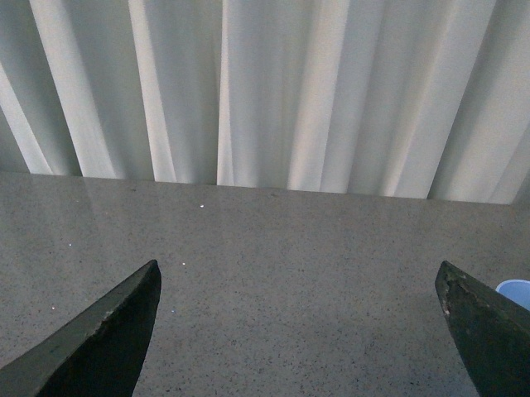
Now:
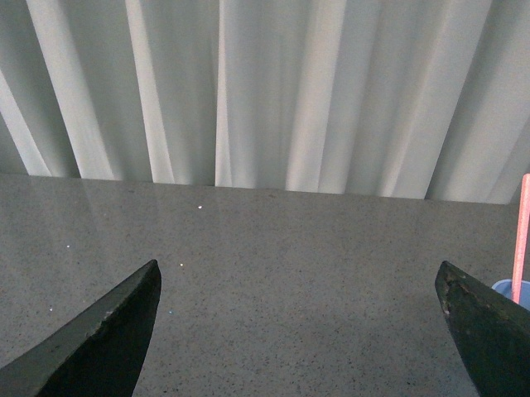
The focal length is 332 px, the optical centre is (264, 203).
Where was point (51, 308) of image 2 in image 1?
[53, 307]
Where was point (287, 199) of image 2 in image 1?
[289, 198]
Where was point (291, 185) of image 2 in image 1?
[293, 184]
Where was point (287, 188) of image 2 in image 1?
[289, 187]
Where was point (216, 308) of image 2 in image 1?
[219, 307]
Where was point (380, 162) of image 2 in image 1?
[382, 161]
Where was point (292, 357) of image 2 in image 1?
[295, 357]
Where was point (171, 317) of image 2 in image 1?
[174, 316]
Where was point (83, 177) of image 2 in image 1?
[84, 175]
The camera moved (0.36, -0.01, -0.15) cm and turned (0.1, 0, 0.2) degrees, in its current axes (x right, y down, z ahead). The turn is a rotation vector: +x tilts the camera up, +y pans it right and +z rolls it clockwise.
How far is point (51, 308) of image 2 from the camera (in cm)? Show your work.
In image 1: (53, 307)
Lens distortion: small
With the camera's turn undone = (53, 307) rotated by (-0.1, 0, -0.2) degrees = (53, 308)
Shift in x = 53 - 51 = 2 px, too small to triangulate
Depth by eye ~ 41.4 cm
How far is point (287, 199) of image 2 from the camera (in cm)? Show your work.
In image 1: (289, 198)
Lens distortion: small
With the camera's turn undone = (289, 198) rotated by (-0.1, 0, -0.2) degrees = (289, 198)
Shift in x = 289 - 287 = 2 px, too small to triangulate
Depth by eye ~ 65.6 cm
